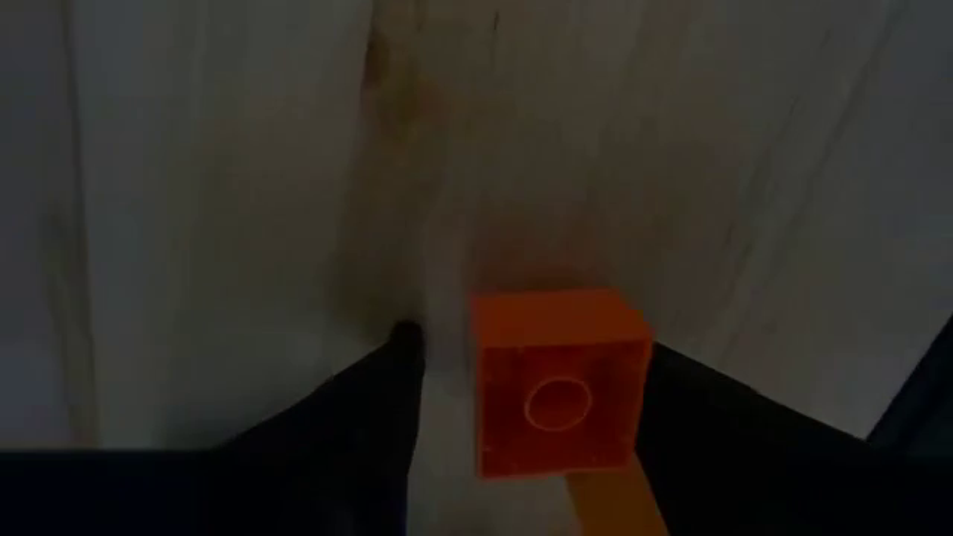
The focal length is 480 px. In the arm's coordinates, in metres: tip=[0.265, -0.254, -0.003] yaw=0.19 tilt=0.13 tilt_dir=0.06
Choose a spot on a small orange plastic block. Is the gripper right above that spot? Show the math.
Small orange plastic block: at (563, 340)
Where the gripper would land: (524, 356)
Offset right in the picture ≈ 0.001 m
Offset up in the picture ≈ 0.019 m
Picture right, in the arm's axes = (cos(yaw), sin(yaw)) = (cos(0.19), sin(0.19)) = (0.982, 0.189)
Picture up, in the arm's axes = (-sin(yaw), cos(yaw)) = (-0.189, 0.982)
Move = offset right × picture right + offset up × picture up = 0.001 × (0.982, 0.189) + 0.019 × (-0.189, 0.982) = (-0.003, 0.019) m
Goal = tip + move = (0.265, -0.254) + (-0.003, 0.019) = (0.262, -0.235) m
Length of the move = √((-0.003)² + 0.019²) = 0.019 m
Lined up (within 0.02 m)? 0.019 < 0.02, so yes
